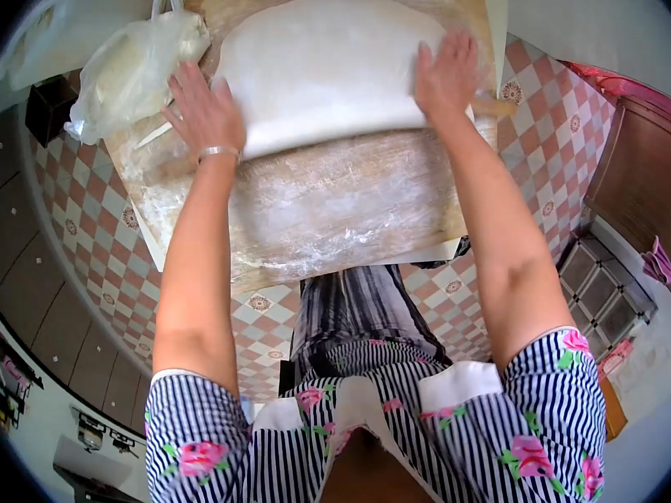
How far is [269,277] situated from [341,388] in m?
0.34

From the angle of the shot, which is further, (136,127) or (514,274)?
(136,127)

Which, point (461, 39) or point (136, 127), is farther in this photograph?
point (136, 127)

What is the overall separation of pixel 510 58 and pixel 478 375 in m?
1.26

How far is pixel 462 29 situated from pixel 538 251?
34.1 cm

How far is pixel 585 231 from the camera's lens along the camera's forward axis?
144.1 cm

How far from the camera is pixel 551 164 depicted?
1055mm

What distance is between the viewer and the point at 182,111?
269 mm

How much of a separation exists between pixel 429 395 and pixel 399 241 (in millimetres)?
369

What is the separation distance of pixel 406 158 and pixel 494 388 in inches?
14.91

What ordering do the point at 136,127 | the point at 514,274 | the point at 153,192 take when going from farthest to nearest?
1. the point at 153,192
2. the point at 136,127
3. the point at 514,274

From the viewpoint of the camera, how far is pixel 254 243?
49.3 cm

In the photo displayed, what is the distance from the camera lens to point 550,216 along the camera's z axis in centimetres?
131.5

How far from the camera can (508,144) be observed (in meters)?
0.97

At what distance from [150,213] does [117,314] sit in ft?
5.18

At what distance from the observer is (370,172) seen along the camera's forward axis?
0.43 meters

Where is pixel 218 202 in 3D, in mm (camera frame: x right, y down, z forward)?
(-141, -57, 283)

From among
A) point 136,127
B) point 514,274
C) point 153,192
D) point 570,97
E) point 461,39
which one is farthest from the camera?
point 570,97

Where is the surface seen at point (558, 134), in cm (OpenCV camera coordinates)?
(126.1, -64.7, 92.7)

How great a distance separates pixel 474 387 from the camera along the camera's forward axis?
187mm

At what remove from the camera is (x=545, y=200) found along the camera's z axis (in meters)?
1.22

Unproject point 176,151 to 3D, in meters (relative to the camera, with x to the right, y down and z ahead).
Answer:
(-0.275, -0.166, 0.357)

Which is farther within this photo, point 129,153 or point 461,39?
point 129,153
